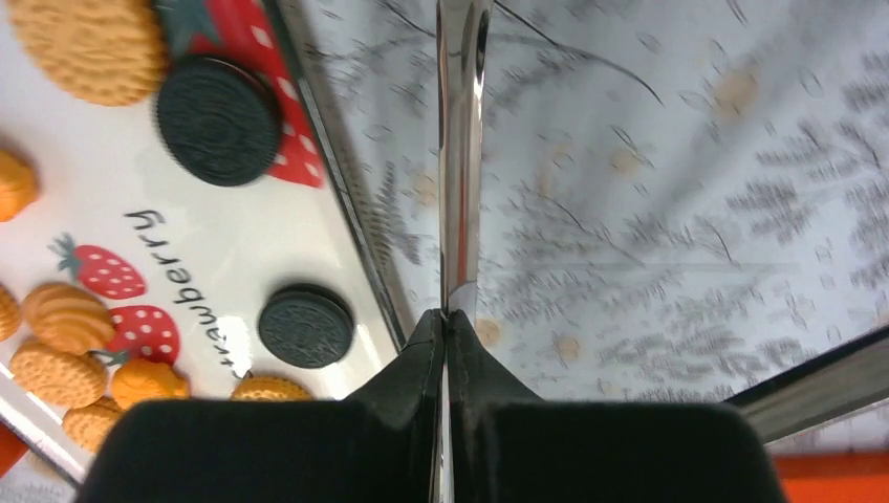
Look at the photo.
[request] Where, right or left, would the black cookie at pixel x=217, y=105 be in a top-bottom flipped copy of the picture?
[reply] left
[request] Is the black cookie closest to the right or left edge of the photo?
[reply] left
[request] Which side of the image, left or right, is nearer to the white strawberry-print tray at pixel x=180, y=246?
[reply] left
